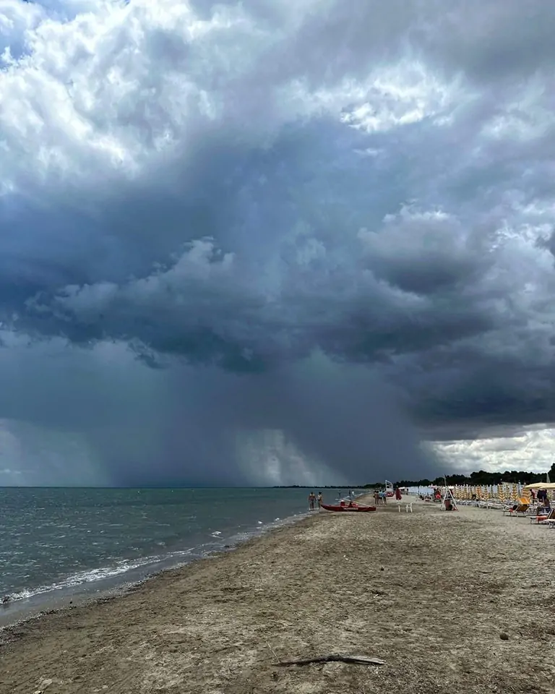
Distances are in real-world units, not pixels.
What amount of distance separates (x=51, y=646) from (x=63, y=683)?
3383 millimetres

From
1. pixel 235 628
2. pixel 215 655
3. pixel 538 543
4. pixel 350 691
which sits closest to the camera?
pixel 350 691

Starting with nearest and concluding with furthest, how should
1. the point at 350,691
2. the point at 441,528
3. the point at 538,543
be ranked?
1. the point at 350,691
2. the point at 538,543
3. the point at 441,528

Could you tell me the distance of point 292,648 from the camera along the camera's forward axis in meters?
8.73

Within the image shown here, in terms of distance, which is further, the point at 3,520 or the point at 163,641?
the point at 3,520

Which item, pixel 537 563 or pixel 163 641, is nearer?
pixel 163 641

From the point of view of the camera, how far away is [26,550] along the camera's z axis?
32438 millimetres

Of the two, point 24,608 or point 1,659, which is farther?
point 24,608

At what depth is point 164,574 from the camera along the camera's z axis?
835 inches

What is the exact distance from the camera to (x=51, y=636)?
40.4 ft

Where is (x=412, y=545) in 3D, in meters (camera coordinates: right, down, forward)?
(5.95, 8.70, 21.95)

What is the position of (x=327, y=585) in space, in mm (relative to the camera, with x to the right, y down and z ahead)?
(1389, 6702, 14039)

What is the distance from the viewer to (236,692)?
281 inches

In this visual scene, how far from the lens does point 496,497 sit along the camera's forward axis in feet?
228

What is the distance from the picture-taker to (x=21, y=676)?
30.8 feet

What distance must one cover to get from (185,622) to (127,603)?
17.4ft

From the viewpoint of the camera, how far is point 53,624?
44.9 feet

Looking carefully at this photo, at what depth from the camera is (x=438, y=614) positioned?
1045cm

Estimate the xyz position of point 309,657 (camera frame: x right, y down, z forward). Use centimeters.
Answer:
(52, 506, 815)

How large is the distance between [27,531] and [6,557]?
1979 centimetres

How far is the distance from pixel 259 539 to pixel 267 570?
15137 millimetres

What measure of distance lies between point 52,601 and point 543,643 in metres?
15.7

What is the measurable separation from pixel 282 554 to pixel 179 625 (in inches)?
465
